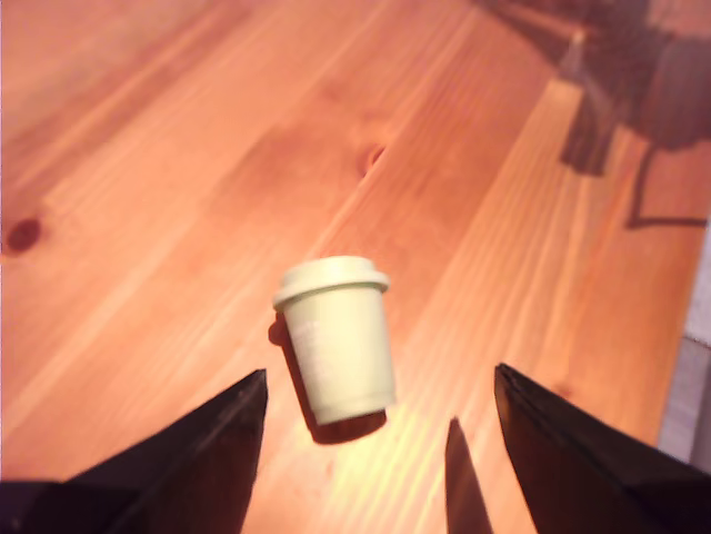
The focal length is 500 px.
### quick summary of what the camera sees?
A small pale lidded cup lies on a wooden surface between dark gripper fingers, with a blurry dark object at the top right.

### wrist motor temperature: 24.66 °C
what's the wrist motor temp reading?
The wrist motor temperature is 24.66 °C.

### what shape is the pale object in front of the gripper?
tapered cylinder with a wider rim

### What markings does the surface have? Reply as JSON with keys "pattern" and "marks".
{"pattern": "wood grain", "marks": "dark knots"}

### Distance from the point at <659, 314> to the tabletop at pixel <167, 167> (millimetres)?
196

